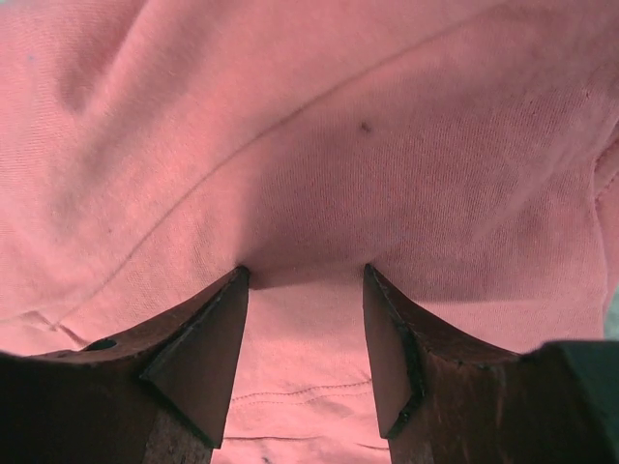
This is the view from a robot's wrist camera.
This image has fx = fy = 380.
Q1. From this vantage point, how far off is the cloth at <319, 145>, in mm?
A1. 119 mm

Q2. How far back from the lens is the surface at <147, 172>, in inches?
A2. 5 in

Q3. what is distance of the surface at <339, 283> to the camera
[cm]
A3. 15 cm

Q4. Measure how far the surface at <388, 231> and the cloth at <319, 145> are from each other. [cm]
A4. 4 cm

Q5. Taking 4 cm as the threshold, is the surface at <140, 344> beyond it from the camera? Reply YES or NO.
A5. YES

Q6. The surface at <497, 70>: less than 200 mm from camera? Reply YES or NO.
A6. YES

